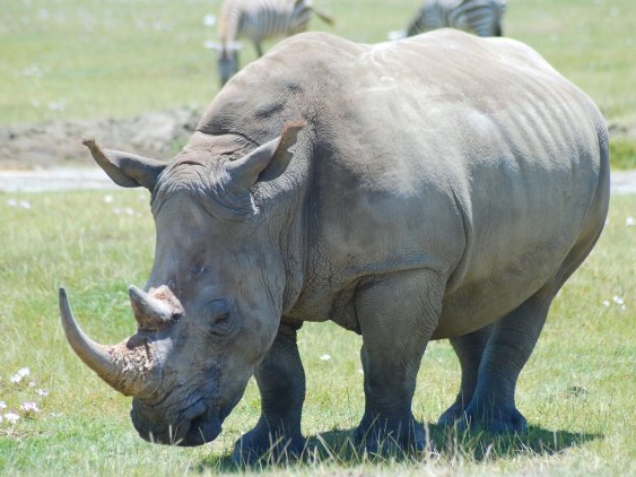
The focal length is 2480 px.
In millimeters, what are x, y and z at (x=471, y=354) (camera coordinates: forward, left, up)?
(15037, -930, -701)

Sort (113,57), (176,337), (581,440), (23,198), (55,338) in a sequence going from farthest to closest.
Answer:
1. (113,57)
2. (23,198)
3. (55,338)
4. (581,440)
5. (176,337)

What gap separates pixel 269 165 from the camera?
11008mm

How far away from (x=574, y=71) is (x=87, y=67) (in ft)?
44.2

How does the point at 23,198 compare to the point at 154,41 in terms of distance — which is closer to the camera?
the point at 23,198

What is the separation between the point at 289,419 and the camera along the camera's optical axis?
12.4m

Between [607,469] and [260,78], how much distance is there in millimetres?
2598

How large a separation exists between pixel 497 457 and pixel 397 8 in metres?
67.1

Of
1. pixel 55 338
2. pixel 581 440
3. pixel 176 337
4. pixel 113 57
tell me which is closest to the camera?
pixel 176 337

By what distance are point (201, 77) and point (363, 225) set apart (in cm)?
4370

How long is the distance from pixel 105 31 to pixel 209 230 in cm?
5971

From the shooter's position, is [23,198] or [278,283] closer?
[278,283]

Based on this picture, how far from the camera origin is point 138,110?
4266 cm

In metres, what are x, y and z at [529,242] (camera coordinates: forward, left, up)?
(13.05, -1.11, -0.02)

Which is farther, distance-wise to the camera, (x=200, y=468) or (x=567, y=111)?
(x=567, y=111)

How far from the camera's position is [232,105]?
38.0 ft

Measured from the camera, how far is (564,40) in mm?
59832

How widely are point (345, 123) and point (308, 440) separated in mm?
2083

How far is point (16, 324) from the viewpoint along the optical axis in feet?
56.6

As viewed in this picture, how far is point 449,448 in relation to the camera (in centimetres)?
1182

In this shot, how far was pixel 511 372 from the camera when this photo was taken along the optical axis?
14.2 m

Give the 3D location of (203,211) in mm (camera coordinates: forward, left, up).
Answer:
(10931, 502, 117)

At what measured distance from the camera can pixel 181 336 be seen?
34.5 feet
